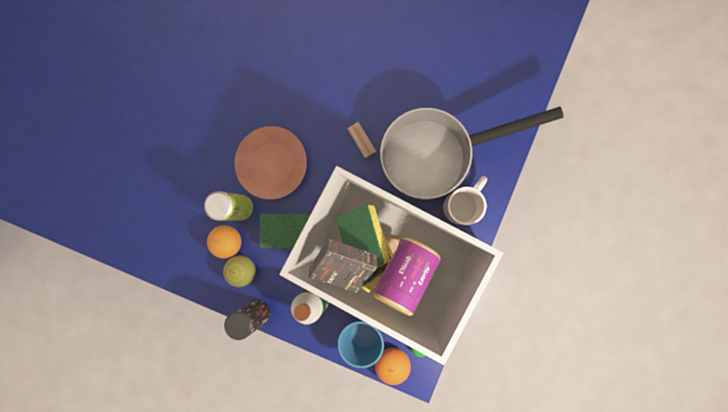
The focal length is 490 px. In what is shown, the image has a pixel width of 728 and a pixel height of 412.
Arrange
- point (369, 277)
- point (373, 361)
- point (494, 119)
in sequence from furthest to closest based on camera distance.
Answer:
point (494, 119) → point (373, 361) → point (369, 277)

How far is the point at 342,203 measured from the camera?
1006 millimetres

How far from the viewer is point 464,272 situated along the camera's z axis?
96.1 centimetres

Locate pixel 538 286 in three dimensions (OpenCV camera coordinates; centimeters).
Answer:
(61.1, 28.1, 169.8)

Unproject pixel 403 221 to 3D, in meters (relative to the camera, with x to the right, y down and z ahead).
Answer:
(0.082, 0.031, 0.995)

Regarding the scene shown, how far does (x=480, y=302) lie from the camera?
67.38 inches

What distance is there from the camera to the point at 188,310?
1793 millimetres

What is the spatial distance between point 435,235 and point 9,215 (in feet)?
3.04

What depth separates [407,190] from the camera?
1.00 meters

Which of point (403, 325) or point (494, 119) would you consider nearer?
point (403, 325)

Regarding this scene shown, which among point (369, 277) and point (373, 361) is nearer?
point (369, 277)

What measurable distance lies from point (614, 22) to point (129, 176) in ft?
5.38

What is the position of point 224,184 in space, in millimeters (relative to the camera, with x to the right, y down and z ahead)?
(-296, -45, 1030)

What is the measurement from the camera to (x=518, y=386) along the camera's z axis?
1693 millimetres

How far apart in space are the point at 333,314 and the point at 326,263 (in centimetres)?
25.9

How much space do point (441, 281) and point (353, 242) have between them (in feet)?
0.80

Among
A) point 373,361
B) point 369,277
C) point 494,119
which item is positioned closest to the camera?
point 369,277

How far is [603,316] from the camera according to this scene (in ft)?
5.50

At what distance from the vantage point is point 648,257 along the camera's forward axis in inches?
65.83

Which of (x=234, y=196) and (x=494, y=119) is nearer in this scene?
(x=234, y=196)

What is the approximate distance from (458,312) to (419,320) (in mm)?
177

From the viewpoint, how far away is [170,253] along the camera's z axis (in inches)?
40.74

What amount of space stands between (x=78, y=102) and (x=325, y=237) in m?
0.62
